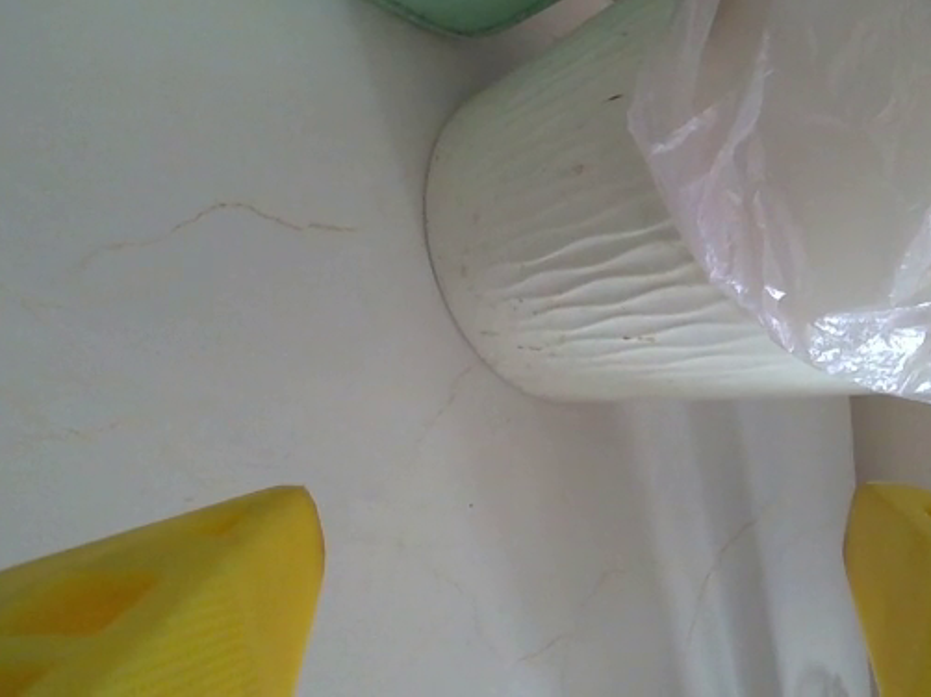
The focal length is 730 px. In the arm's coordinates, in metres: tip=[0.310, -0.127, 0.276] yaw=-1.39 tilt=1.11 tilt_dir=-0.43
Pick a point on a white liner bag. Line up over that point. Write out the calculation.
White liner bag: at (867, 141)
Spot straight below the gripper: (20, 534)
Gap right in the picture ≈ 0.120 m
Gap up in the picture ≈ 0.105 m
Picture right, in the arm's axes = (cos(yaw), sin(yaw)) = (cos(-1.39), sin(-1.39)) = (0.180, -0.984)
Picture up, in the arm's axes = (-sin(yaw), cos(yaw)) = (0.984, 0.180)
Move = gap right × picture right + gap up × picture up = 0.120 × (0.180, -0.984) + 0.105 × (0.984, 0.180) = (0.125, -0.099) m
Goal = tip + move = (0.310, -0.127) + (0.125, -0.099) = (0.435, -0.226) m
Distance to move = √(0.125² + (-0.099)²) = 0.159 m
Lined up to begin with (within 0.02 m)? 0.159 ≥ 0.02, so no
